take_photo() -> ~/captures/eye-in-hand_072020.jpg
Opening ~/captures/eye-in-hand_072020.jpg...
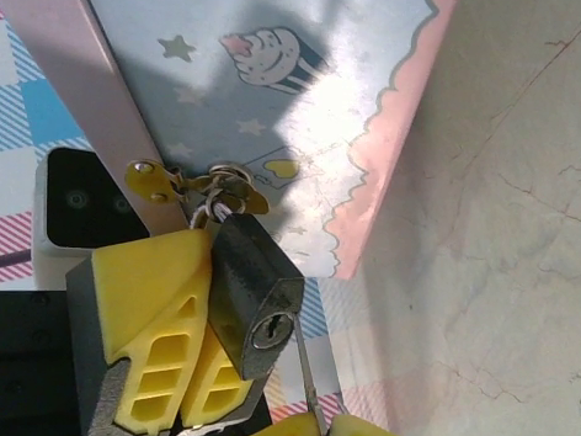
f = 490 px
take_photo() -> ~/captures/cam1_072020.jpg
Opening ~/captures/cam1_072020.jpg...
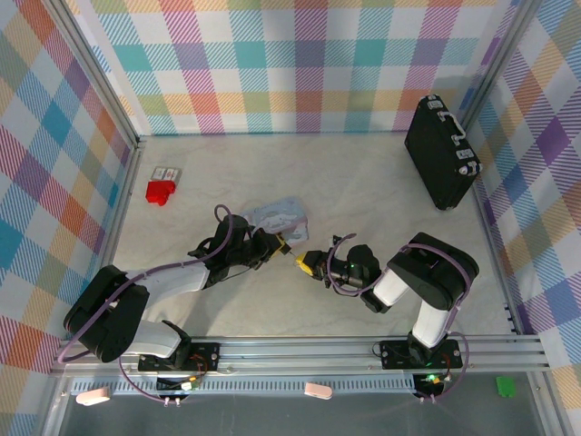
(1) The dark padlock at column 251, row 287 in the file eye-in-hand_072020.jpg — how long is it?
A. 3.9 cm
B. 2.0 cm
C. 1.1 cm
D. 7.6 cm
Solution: A.
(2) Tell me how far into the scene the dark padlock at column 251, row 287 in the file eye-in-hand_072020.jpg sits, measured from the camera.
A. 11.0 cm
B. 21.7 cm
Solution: A.
